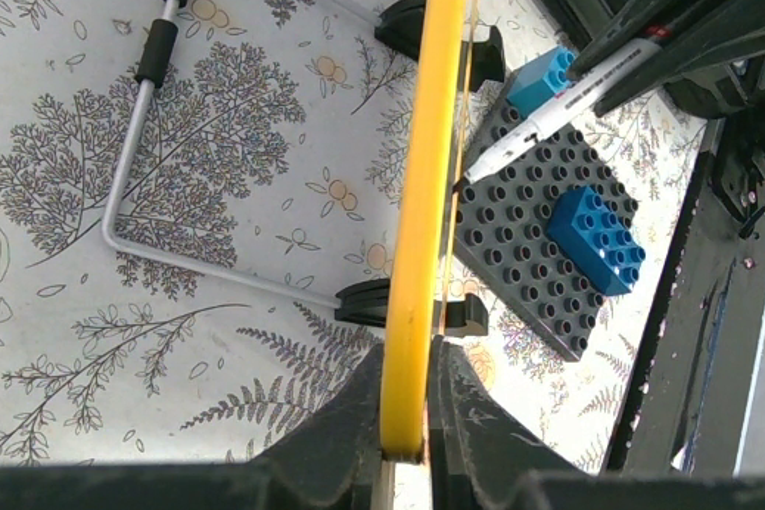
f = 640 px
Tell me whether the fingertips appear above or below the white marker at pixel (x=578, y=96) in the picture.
The fingertips appear below the white marker at pixel (x=578, y=96) in the picture.
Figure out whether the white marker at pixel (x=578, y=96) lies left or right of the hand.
Confirmed: right.
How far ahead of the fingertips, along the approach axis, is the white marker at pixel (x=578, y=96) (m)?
Something like 0.100 m.
